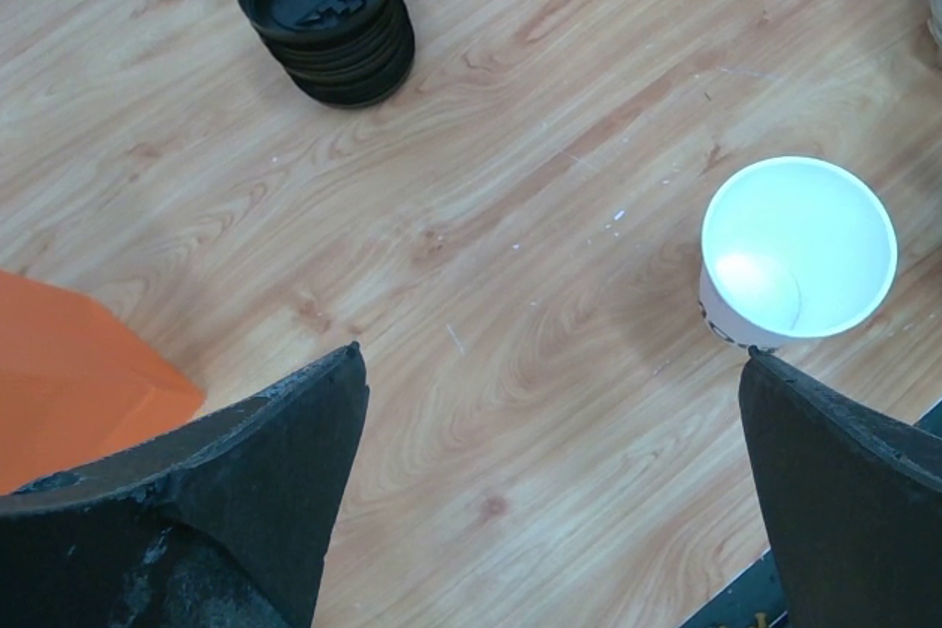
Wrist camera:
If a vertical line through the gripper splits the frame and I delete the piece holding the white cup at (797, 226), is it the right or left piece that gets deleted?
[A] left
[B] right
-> [B]
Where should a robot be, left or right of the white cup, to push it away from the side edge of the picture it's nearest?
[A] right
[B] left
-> [A]
